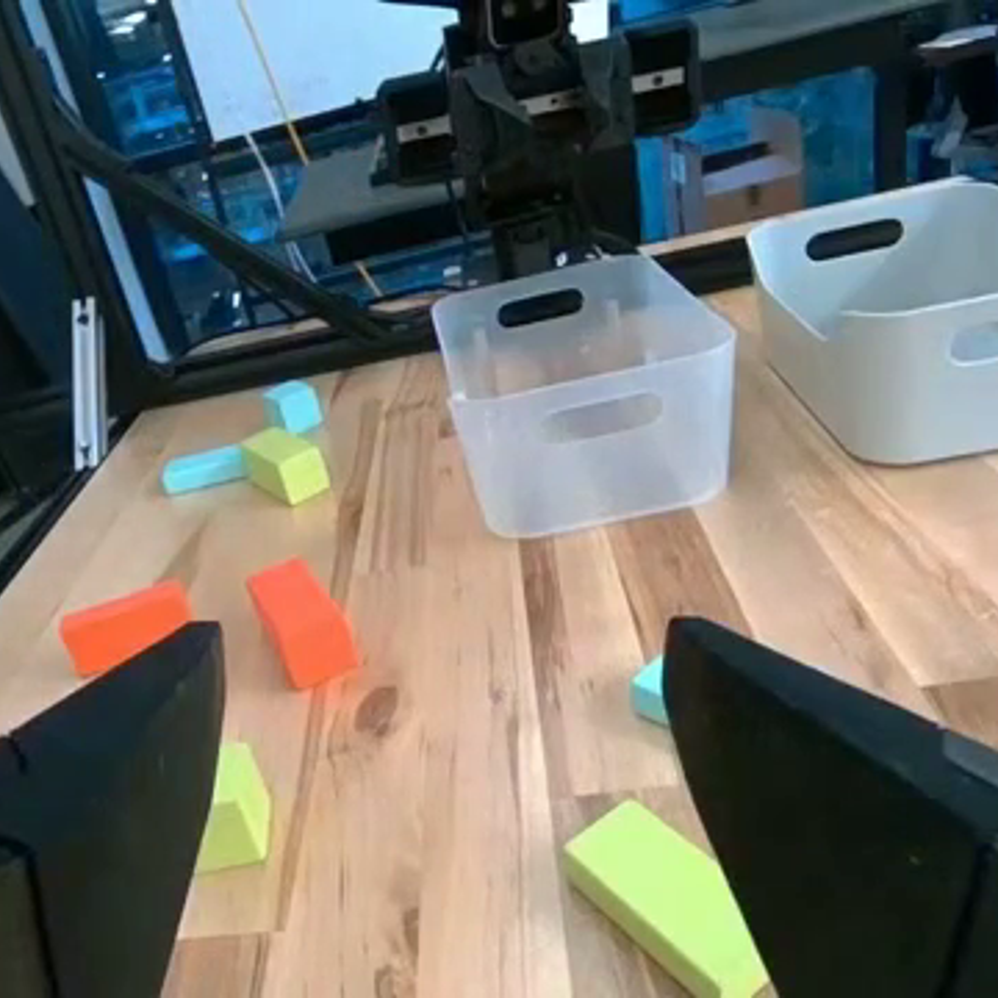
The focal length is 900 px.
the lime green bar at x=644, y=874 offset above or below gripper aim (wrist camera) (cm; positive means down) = 14
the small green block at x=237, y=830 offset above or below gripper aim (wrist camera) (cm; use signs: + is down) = 16
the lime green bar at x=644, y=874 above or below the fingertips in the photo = below
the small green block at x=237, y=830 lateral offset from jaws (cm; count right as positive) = -6
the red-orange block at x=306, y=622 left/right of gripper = left
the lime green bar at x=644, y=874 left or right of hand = right
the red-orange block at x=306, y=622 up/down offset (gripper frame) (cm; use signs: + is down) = 13
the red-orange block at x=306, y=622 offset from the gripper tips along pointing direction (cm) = 26
